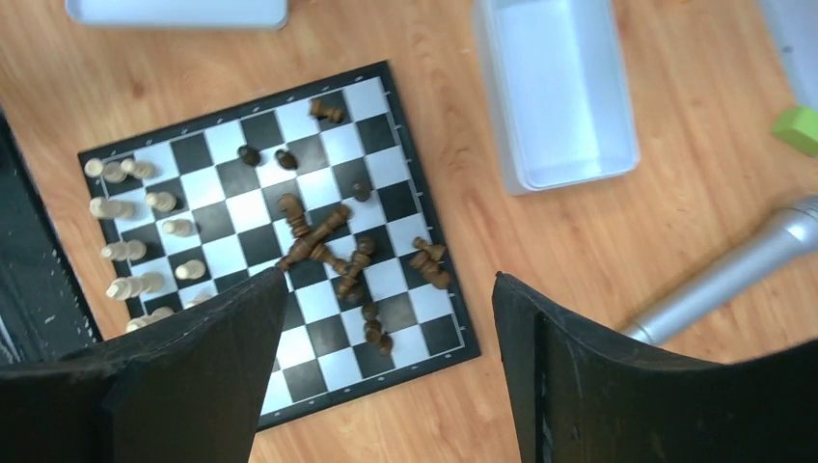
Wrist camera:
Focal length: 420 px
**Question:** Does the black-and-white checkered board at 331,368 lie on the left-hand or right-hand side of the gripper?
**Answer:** left

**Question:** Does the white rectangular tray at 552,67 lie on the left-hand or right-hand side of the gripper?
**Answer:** right

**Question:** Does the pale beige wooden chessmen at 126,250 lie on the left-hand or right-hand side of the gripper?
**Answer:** left

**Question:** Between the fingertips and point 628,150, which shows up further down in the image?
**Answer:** the fingertips

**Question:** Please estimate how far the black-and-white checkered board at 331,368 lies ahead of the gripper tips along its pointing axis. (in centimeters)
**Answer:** 5.8

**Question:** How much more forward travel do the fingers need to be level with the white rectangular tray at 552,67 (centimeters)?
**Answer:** 29.1

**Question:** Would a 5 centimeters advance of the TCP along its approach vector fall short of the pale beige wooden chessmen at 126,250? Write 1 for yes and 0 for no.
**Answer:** 1

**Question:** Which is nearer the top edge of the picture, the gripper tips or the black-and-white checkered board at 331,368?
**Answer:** the gripper tips

